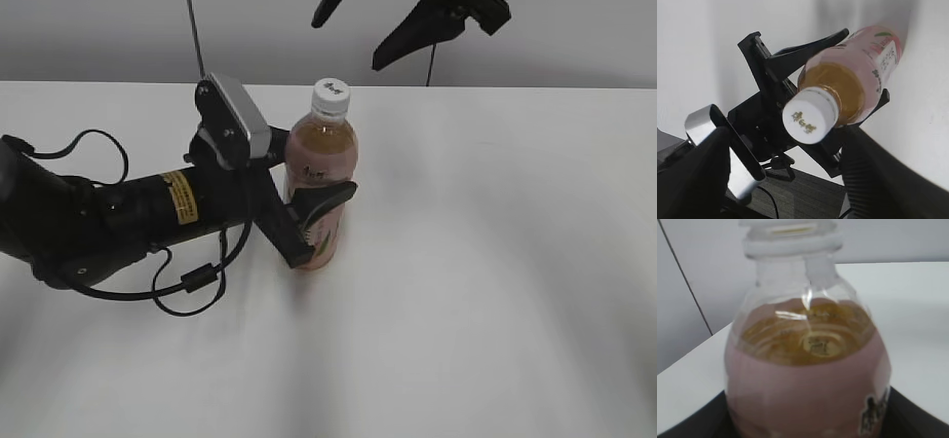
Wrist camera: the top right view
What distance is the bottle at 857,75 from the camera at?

Around 15.6 centimetres.

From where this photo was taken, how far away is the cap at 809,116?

Around 12.8 centimetres.

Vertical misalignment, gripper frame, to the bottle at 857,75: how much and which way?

1.6 centimetres up.

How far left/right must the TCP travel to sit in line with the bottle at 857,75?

4.3 centimetres right.

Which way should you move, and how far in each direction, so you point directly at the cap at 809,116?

1.2 centimetres right, 0.8 centimetres up.

